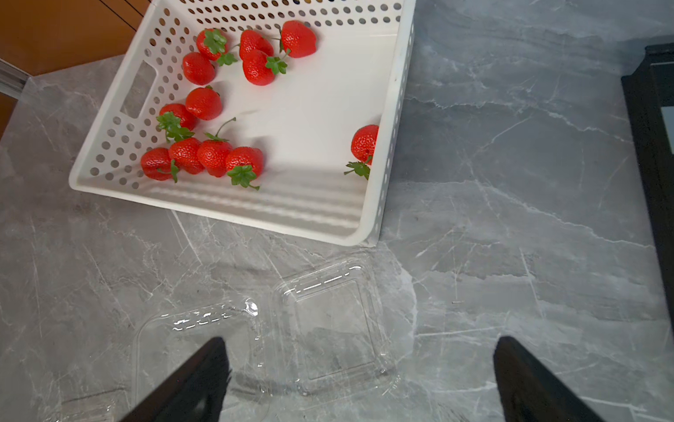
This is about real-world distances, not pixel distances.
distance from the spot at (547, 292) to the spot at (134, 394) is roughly 41.5 cm
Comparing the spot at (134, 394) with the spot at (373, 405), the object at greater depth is the spot at (134, 394).
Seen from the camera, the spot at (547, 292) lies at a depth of 22.7 cm.
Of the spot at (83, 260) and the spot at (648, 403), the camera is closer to the spot at (648, 403).
